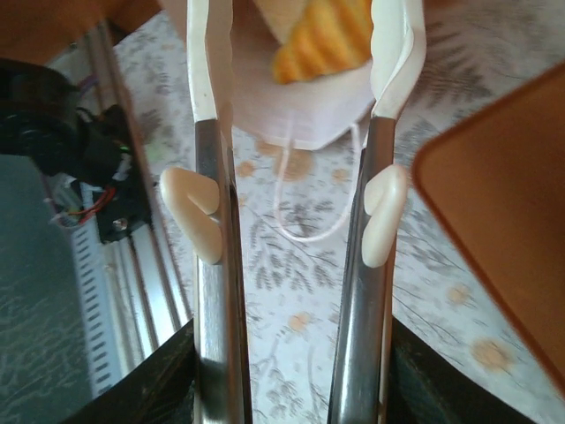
I need to know: is pixel 14,52 nearer the camera than pixel 18,285 is?

no

How far does pixel 56,234 lie from the point of view of this shot? I need it in centimetres. Digits only.

44.4

I want to know how far pixel 130,207 is from the camera. I need it in centimetres. Digits only.

40.1

does pixel 362,192 exceed 20 cm in distance from the camera

no

